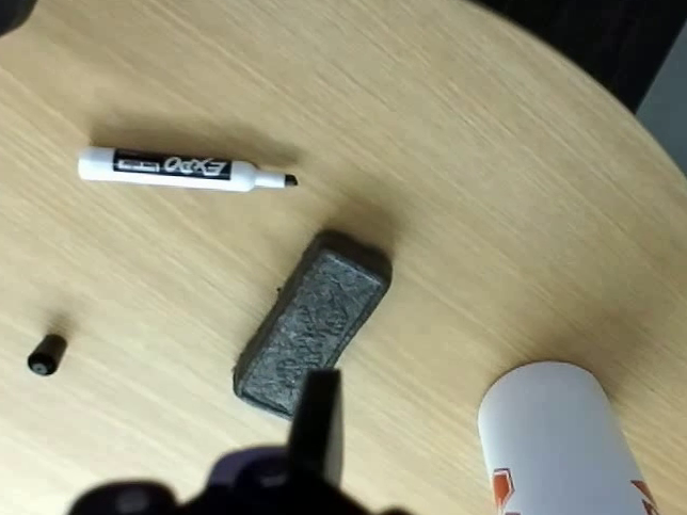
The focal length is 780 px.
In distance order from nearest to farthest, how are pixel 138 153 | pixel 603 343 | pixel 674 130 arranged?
pixel 138 153
pixel 603 343
pixel 674 130

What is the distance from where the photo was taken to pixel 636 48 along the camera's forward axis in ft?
3.582

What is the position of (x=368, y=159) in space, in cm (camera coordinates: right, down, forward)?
(1.5, -5.7, 46.0)

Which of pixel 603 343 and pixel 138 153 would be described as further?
pixel 603 343

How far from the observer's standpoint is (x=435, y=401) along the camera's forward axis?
1.735 feet

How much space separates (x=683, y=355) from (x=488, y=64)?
0.248m

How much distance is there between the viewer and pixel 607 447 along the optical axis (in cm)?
45.8

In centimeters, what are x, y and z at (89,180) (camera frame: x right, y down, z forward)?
(-14.2, -4.3, 45.8)

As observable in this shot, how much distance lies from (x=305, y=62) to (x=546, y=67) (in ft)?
0.444

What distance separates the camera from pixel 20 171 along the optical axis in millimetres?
456

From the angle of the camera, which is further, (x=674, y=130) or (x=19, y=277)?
(x=674, y=130)

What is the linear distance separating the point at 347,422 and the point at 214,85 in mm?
240

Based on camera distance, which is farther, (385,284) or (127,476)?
(127,476)

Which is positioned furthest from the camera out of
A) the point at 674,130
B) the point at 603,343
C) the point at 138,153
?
the point at 674,130

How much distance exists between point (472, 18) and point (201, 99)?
15.4 cm

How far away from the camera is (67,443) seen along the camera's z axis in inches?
21.32

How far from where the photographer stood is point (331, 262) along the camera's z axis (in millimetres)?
450

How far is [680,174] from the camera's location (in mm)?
472

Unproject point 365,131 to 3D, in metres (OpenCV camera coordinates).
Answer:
(0.013, -0.072, 0.454)

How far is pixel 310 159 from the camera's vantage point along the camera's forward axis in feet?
1.495

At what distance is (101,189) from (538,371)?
0.296 meters

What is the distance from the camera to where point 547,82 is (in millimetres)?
448

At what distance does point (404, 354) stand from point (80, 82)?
25.0cm
